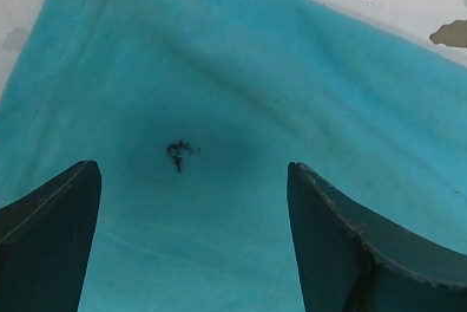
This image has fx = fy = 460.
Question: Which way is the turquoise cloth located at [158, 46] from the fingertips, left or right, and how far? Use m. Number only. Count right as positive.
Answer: -0.013

